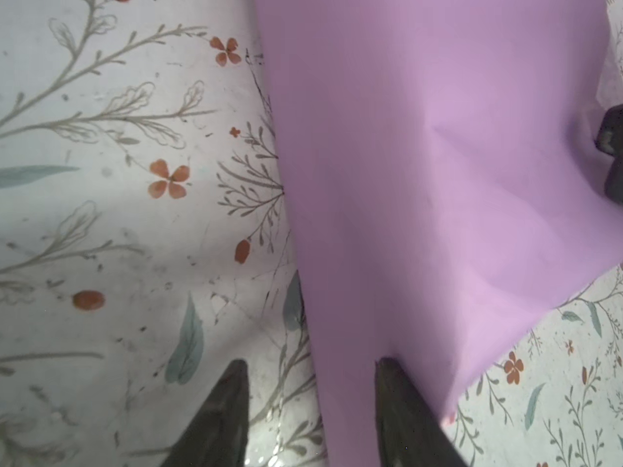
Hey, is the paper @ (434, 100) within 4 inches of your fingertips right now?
Yes

